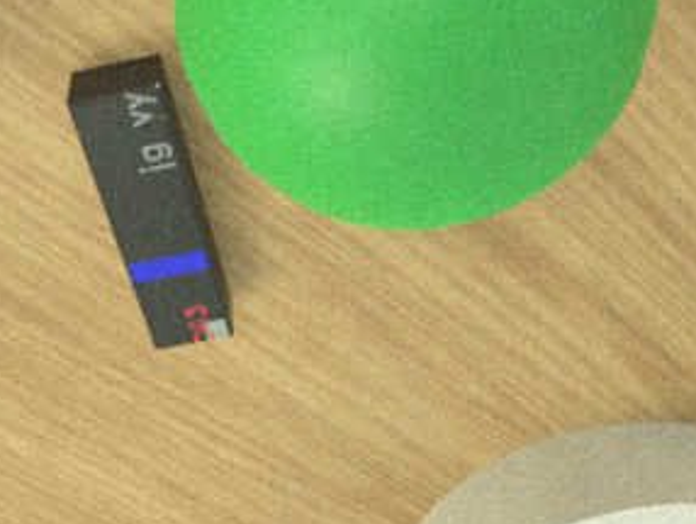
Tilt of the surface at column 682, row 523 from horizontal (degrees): 0
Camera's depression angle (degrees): 50
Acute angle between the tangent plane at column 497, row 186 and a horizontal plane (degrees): 26
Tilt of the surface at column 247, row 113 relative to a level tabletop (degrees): 50
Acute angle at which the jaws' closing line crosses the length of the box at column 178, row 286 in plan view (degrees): 77
